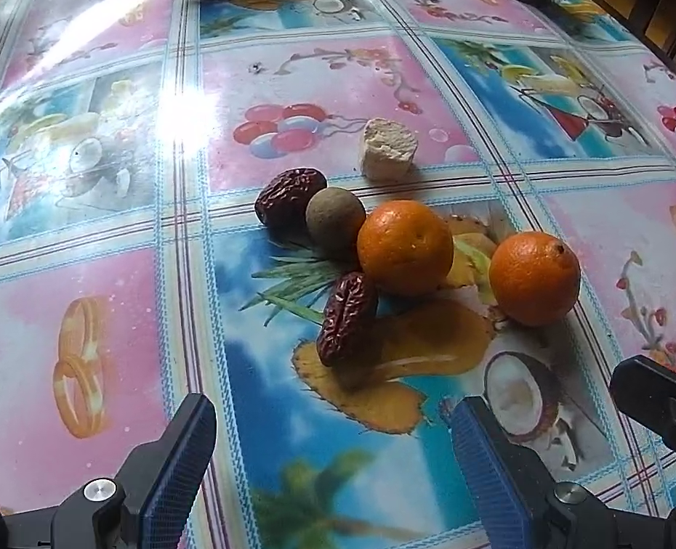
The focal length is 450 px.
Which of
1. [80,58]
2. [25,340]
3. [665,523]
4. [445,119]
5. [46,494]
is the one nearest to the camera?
[665,523]

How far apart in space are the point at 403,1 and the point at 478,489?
0.340 m

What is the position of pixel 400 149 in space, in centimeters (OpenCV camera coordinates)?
(2.7, -5.4, 18.6)

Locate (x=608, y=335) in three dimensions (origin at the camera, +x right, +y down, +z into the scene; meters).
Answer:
(0.112, 0.024, 0.160)

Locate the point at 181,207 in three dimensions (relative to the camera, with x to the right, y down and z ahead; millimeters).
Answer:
(-65, -28, 177)

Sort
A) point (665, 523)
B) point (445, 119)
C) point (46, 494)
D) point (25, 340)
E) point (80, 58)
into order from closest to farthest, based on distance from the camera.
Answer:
point (665, 523), point (46, 494), point (25, 340), point (445, 119), point (80, 58)

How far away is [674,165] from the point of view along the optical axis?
0.747ft

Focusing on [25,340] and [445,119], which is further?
[445,119]

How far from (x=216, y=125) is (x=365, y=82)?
0.282 ft

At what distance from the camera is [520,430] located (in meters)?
0.139

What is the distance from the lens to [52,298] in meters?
0.152

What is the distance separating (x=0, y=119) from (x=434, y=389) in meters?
0.289

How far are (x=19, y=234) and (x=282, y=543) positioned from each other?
0.171 meters

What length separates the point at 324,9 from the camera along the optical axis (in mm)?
286

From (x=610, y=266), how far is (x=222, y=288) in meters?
0.169

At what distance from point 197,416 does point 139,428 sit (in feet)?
0.144

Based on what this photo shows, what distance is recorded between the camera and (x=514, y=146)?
215 mm

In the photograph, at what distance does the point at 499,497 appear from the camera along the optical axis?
0.259 ft

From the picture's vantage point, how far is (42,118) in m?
0.209

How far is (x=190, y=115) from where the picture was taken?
0.210 metres

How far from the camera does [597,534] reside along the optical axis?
0.059 m

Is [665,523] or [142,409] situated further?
[142,409]
